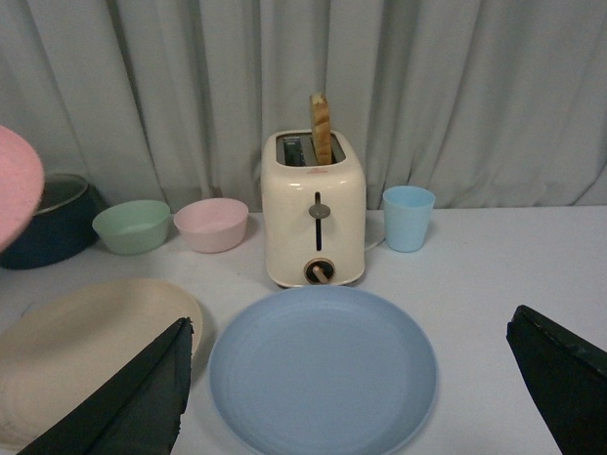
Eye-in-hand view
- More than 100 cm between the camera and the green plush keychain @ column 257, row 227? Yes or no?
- Not in frame.
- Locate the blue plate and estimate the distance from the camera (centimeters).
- column 324, row 369, 39.5 cm
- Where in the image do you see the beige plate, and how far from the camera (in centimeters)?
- column 78, row 351, 42.4 cm
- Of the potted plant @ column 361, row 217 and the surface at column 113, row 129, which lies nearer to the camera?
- Not visible.
